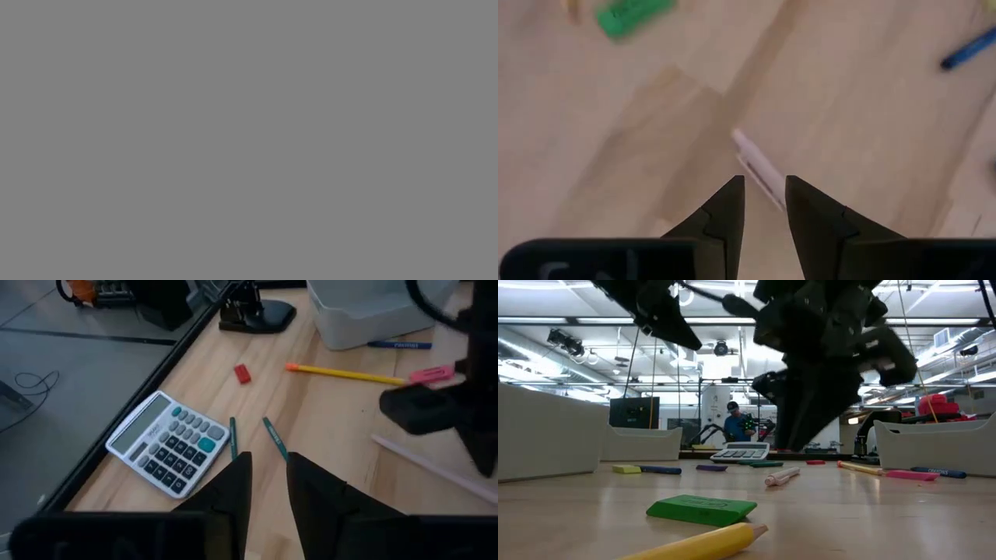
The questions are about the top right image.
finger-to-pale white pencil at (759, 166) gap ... 1.4in
